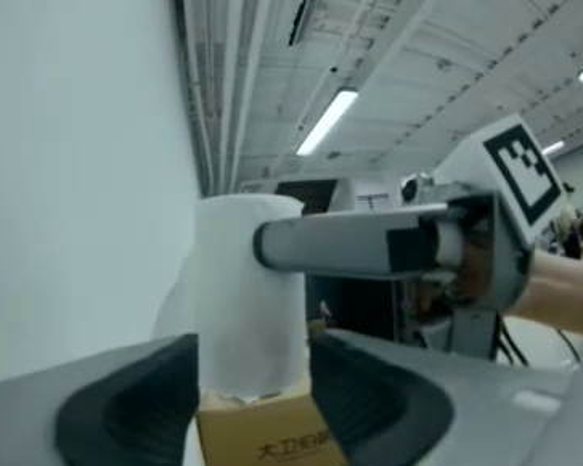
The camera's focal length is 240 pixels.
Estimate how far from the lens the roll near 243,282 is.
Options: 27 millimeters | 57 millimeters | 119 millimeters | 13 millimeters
119 millimeters
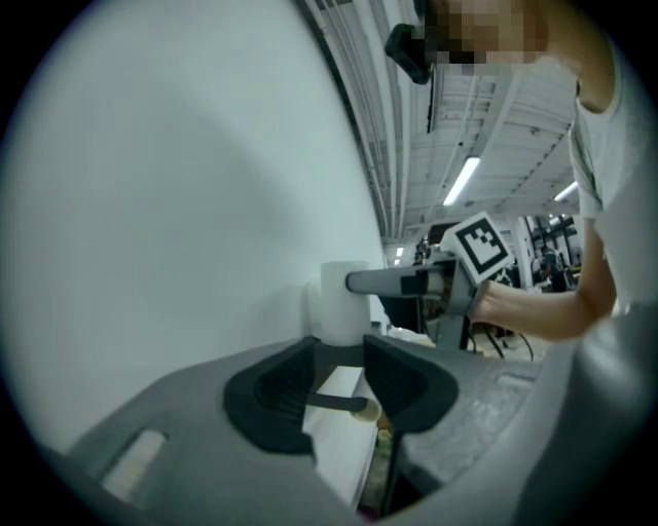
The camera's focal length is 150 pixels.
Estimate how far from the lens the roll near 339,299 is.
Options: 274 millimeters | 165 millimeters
165 millimeters
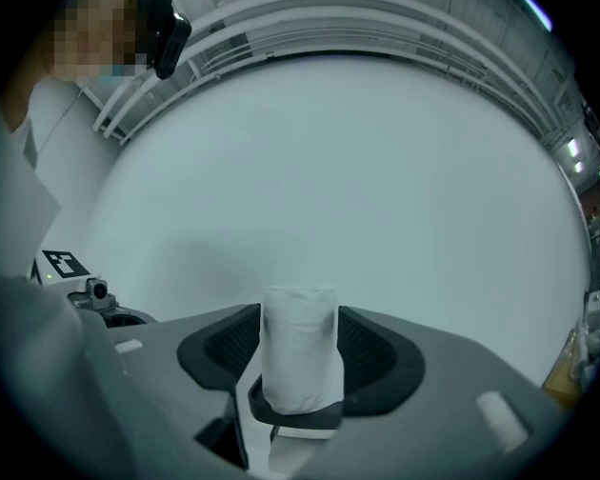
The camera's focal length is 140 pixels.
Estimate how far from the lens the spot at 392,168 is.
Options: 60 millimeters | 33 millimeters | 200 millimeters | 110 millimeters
200 millimeters
